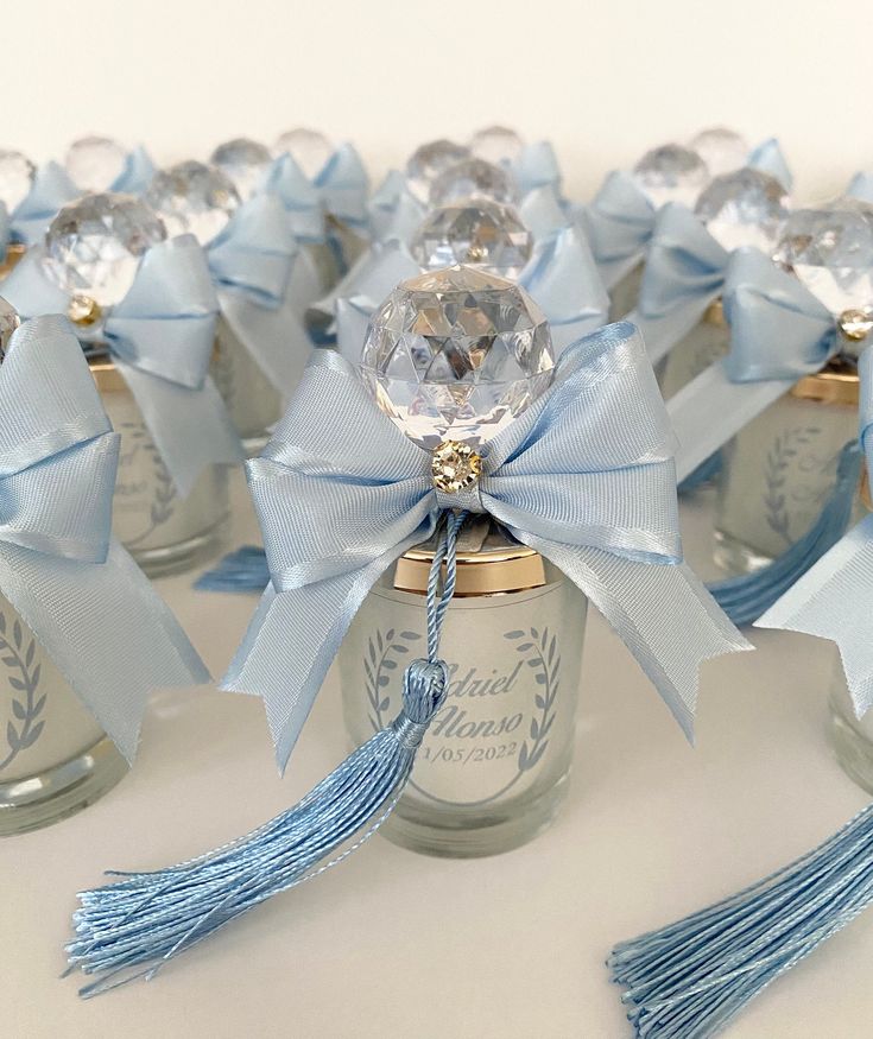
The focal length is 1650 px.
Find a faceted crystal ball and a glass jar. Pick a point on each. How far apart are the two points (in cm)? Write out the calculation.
Faceted crystal ball: pixel (457, 355), depth ≈ 34.8 cm
Glass jar: pixel (486, 694), depth ≈ 36.2 cm
Difference in the image plane ≈ 7.3 cm
Depth difference = 36.2 - 34.8 = 1.4 cm
Total distance = sqrt(difference in the image plane^2 + depth difference^2) = sqrt(7.3^2 + 1.4^2) = 7.4 cm
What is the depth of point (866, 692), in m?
0.372
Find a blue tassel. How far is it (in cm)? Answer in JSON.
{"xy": [273, 848], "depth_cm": 36.5}
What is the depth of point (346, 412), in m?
0.354
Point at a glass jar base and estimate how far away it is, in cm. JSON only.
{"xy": [474, 827], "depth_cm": 38.2}
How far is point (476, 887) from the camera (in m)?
0.374
